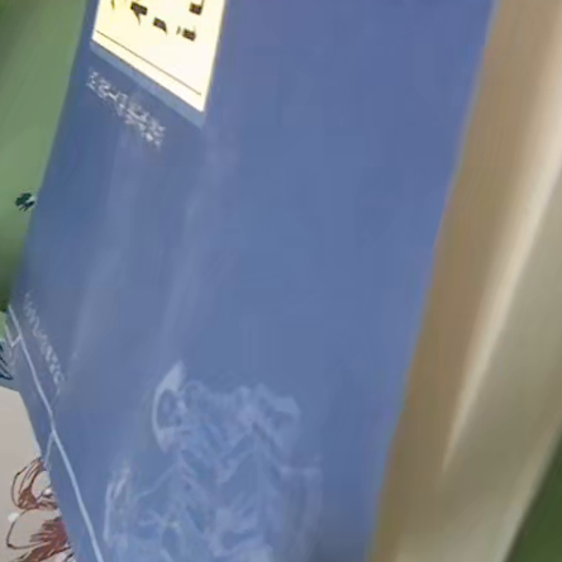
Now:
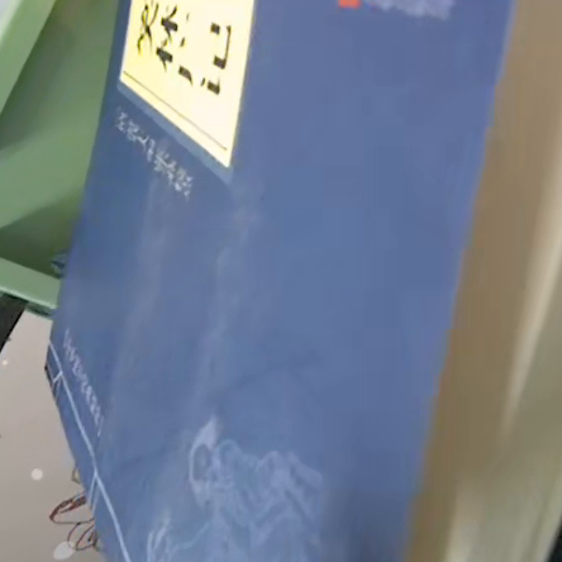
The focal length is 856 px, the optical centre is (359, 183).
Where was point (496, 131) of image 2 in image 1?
moved
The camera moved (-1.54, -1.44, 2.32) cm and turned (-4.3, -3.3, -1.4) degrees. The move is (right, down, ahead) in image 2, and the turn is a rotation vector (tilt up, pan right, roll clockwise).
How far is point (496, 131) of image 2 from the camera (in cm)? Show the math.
In image 1: it moved, so can't triangulate
Estimated depth ≈ 8.3 cm
